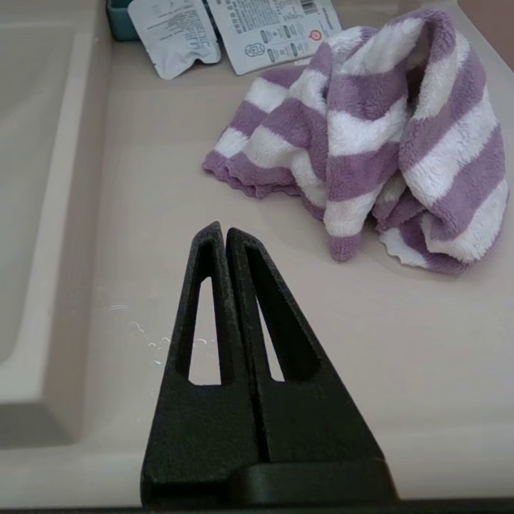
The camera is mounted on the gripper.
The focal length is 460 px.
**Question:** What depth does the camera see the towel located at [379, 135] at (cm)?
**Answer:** 26.2 centimetres

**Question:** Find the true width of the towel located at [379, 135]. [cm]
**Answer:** 17.3 centimetres

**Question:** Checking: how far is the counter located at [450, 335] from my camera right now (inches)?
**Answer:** 10.5 inches

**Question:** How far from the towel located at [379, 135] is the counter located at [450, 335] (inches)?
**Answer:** 4.8 inches

